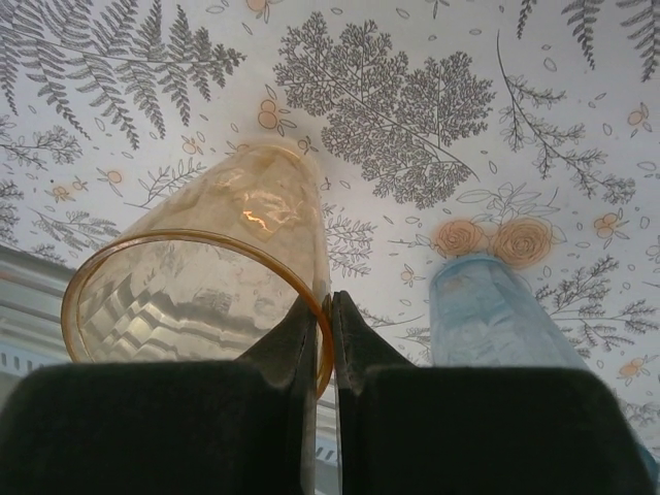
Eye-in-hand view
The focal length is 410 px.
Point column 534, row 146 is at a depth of 23.2 cm.
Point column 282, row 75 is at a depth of 22.1 cm.
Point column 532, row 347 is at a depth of 18.5 cm.
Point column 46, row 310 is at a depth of 32.4 cm.
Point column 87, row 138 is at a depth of 24.7 cm.
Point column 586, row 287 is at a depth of 27.9 cm.
